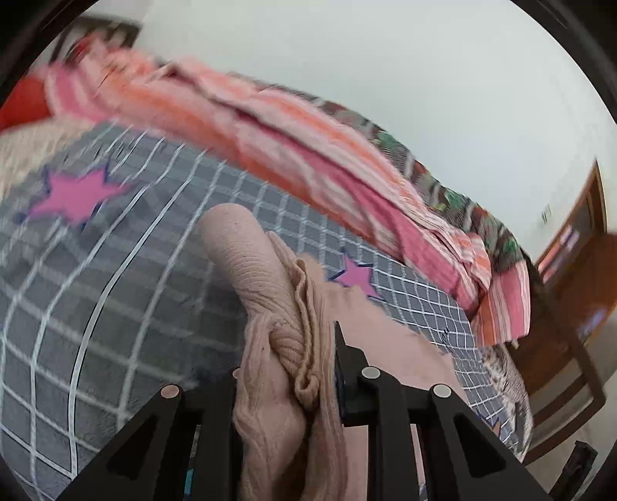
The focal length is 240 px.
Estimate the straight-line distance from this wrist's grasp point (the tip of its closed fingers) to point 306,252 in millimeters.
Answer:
259

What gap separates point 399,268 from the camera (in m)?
0.498

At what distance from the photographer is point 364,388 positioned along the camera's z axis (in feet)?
0.250

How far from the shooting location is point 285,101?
42.1 centimetres

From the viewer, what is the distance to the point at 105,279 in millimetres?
150

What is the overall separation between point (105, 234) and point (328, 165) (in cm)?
41.0

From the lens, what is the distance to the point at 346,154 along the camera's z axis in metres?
0.446

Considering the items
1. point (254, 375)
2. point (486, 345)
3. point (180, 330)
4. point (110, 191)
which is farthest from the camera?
point (486, 345)

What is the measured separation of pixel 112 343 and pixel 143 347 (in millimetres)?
26

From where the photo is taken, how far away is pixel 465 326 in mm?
512

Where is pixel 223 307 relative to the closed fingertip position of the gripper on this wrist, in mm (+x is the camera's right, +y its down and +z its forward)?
(-76, 3, 82)

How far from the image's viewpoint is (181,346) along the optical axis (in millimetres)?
159

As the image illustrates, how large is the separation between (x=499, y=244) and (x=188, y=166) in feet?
2.830

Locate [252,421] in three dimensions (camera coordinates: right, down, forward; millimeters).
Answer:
(-17, 50, 64)

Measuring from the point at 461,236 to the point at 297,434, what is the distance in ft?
2.344

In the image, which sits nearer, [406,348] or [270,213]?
[406,348]

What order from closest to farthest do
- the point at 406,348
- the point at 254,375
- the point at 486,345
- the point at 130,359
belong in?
the point at 254,375, the point at 130,359, the point at 406,348, the point at 486,345

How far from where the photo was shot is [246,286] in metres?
0.116

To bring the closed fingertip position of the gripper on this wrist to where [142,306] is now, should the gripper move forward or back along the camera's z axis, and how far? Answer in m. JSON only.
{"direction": "forward", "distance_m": 0.030}

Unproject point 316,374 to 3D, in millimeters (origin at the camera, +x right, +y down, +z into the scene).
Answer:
(4, 42, 87)

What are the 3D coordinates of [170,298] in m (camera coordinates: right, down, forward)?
(-0.119, 0.027, 0.184)

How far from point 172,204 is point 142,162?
0.406ft

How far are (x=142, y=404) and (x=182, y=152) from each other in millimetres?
374

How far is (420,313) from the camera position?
45.3 cm

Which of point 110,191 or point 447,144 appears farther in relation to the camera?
point 447,144

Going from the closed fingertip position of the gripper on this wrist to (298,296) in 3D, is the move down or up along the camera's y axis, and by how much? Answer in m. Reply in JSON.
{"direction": "up", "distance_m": 0.021}

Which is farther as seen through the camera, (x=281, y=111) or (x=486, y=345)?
(x=486, y=345)
